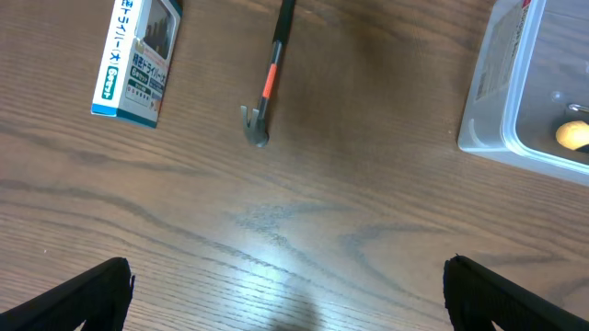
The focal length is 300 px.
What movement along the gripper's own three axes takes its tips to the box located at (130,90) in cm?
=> 14.1 left; 1.9 up; 18.4 forward
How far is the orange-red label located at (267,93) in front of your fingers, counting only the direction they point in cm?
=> 21.0
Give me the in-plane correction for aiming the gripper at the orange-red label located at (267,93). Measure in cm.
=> 2.7 left; 1.0 up
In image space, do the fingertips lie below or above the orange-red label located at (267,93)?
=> below
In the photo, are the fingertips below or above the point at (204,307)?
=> above
